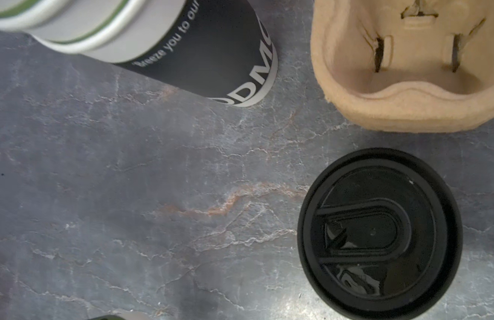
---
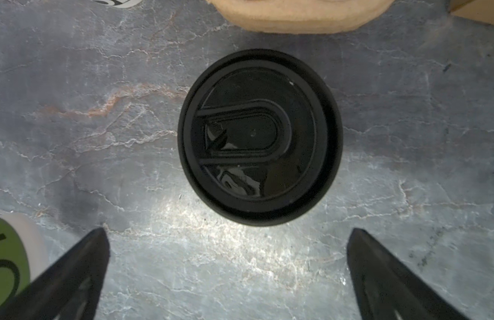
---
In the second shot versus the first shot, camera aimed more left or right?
Right
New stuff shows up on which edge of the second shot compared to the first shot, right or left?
Right
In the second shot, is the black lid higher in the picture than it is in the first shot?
Yes
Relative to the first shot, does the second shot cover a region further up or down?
Down
